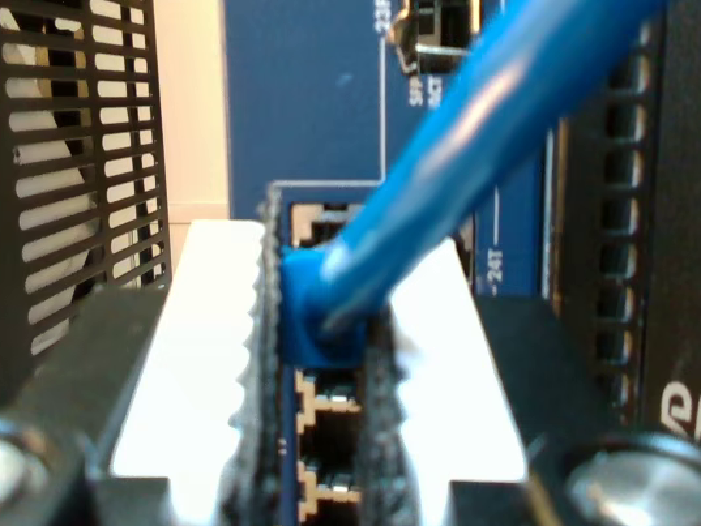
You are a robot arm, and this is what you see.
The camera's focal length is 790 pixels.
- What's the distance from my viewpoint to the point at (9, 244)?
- Roughly 33.5 centimeters from the viewpoint.
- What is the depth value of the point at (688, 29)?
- It's about 9.5 centimeters away.
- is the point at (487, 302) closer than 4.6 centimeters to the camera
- No
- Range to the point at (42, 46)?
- 35.3 centimeters, roughly.
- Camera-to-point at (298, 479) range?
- Maybe 12.4 centimeters.
